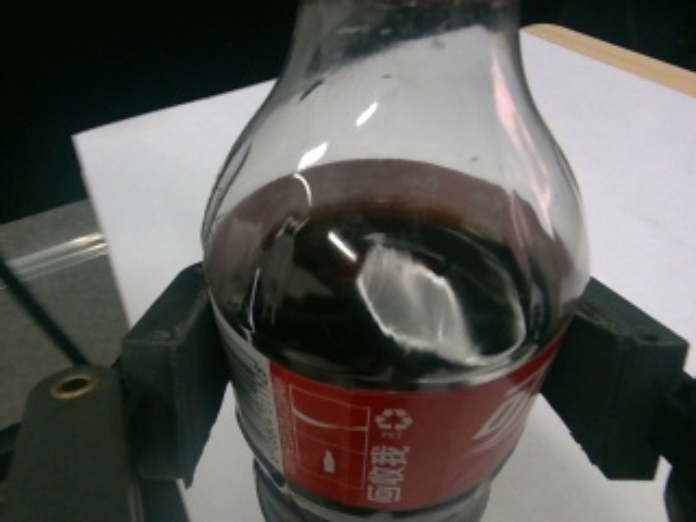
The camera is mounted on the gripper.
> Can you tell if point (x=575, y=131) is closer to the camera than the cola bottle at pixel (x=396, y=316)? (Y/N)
N
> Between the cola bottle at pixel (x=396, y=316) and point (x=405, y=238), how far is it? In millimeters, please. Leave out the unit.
10
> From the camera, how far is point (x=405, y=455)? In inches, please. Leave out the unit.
2.7
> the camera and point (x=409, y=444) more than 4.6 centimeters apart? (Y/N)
Y
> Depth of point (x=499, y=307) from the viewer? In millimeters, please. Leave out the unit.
62
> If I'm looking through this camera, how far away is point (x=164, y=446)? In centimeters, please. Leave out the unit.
7.0
